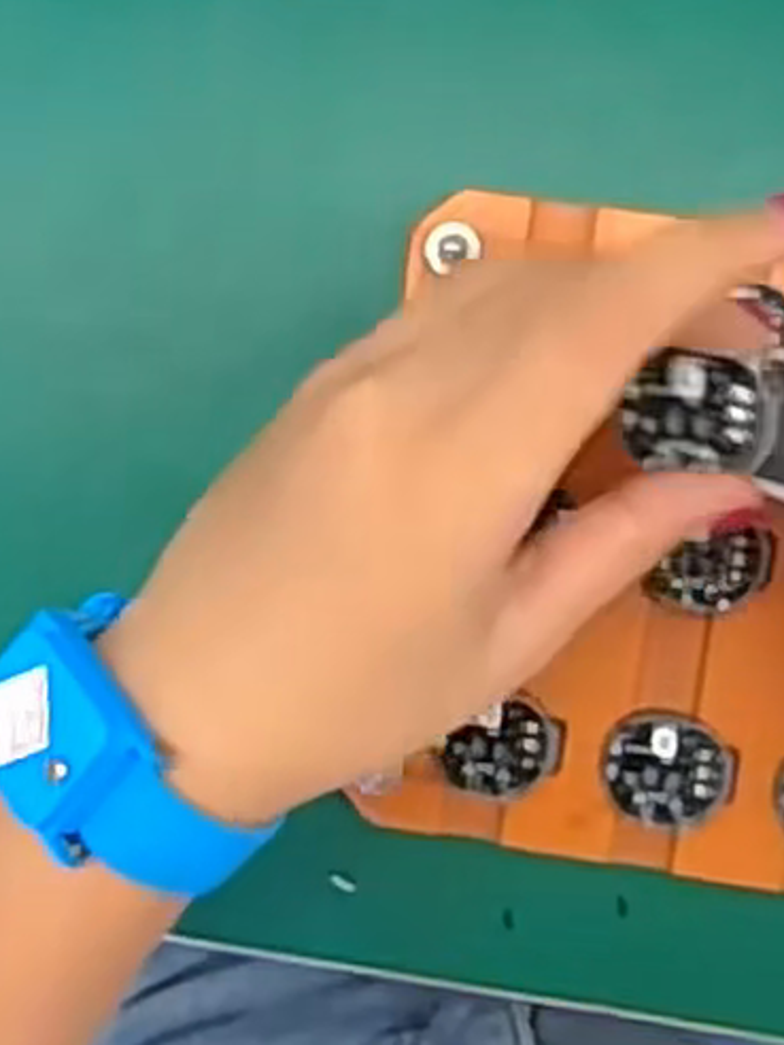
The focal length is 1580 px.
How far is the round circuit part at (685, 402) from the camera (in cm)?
30.0
